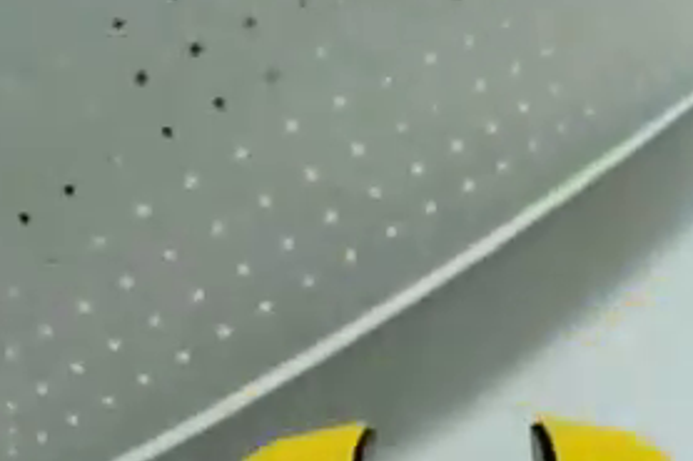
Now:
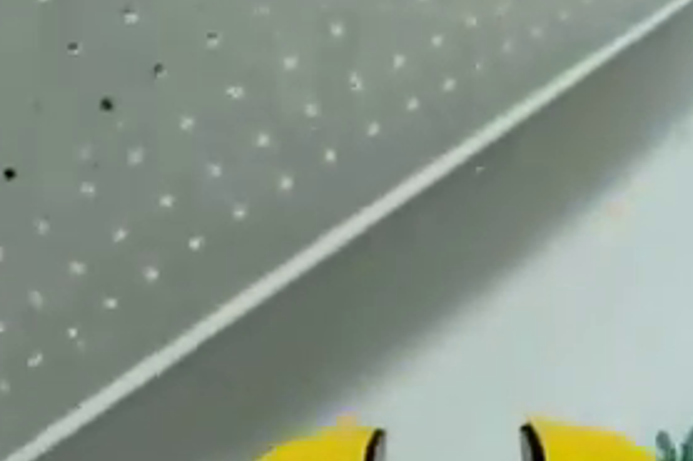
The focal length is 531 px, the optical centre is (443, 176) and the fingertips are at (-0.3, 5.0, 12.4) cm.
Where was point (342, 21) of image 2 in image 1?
[391, 67]
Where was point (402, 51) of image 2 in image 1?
[445, 95]
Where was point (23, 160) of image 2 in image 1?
[82, 179]
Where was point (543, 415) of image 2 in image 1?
[555, 415]
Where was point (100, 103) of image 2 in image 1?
[161, 130]
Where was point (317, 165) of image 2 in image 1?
[365, 201]
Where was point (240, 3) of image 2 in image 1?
[296, 43]
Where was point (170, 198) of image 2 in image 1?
[222, 225]
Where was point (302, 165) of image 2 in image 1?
[349, 201]
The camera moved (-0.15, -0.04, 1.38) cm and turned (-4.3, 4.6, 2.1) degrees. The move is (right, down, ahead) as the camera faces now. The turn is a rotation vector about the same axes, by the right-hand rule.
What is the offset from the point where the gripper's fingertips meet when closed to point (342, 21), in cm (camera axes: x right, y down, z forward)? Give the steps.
Same point in image 1: (391, 67)
Lens distortion: small
With the camera's turn undone = (391, 67) rotated by (4.3, -4.6, -2.1) degrees = (341, 26)
Parallax in y = 26 - 21 = 5 px, too small to triangulate
Depth by eye ~ 22.9 cm
Right of the camera ~ -4.5 cm
Down from the camera ~ -7.0 cm
Offset = (right, down, depth) - fingertips = (-4.5, -7.0, 22.9) - (-0.3, 5.0, 12.4) = (-4.2, -12.0, 10.5) cm
Between the fingers? no
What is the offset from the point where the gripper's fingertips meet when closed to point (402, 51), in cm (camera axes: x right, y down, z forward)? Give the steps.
Same point in image 1: (445, 95)
Lens distortion: small
With the camera's turn undone = (445, 95) rotated by (4.3, -4.6, -2.1) degrees = (398, 54)
Parallax in x = 398 - 402 = -4 px, too small to triangulate
Depth by eye ~ 25.5 cm
Right of the camera ~ -2.0 cm
Down from the camera ~ -6.2 cm
Offset = (right, down, depth) - fingertips = (-2.0, -6.2, 25.5) - (-0.3, 5.0, 12.4) = (-1.7, -11.2, 13.1) cm
Between the fingers? no
